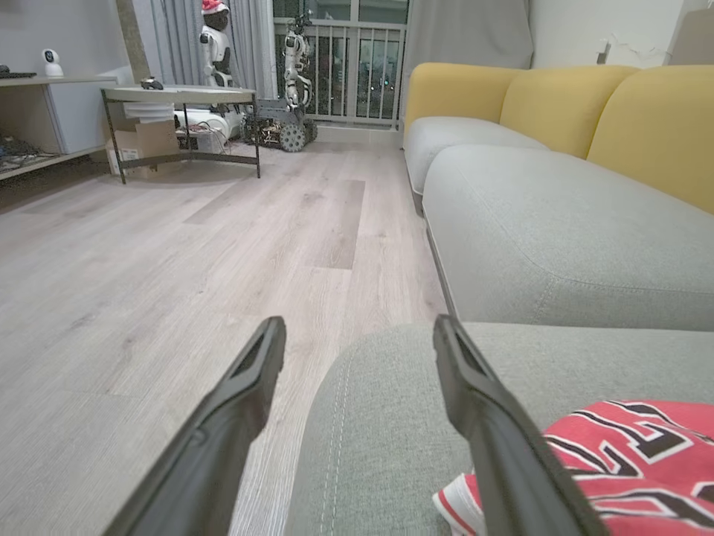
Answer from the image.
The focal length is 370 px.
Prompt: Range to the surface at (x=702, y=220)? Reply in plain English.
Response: Seen from the camera, the surface at (x=702, y=220) lies at a depth of 73.4 centimeters.

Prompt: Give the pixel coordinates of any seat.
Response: (x=402, y=417)

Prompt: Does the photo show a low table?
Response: Yes.

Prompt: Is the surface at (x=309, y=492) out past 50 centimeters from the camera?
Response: No.

